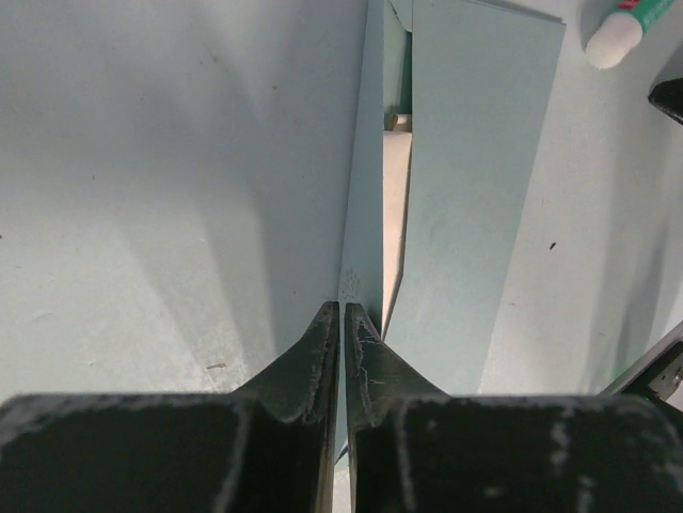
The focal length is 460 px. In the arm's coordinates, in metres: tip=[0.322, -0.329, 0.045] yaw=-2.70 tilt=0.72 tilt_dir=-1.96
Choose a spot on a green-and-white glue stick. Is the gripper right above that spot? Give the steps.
Green-and-white glue stick: pixel (620, 32)
Where the gripper would land: (290, 275)
Error right in the picture ≈ 0.165 m
Error up in the picture ≈ 0.088 m
Picture right, in the arm's axes = (cos(yaw), sin(yaw)) = (cos(-2.70), sin(-2.70)) = (-0.904, -0.427)
Picture up, in the arm's axes = (-sin(yaw), cos(yaw)) = (0.427, -0.904)
Move = error right × picture right + error up × picture up = 0.165 × (-0.904, -0.427) + 0.088 × (0.427, -0.904) = (-0.112, -0.150) m
Target = tip + move = (0.322, -0.329) + (-0.112, -0.150) = (0.210, -0.479) m
Distance to move = √((-0.112)² + (-0.150)²) = 0.187 m
Lined up (within 0.02 m)? 0.187 ≥ 0.02, so no
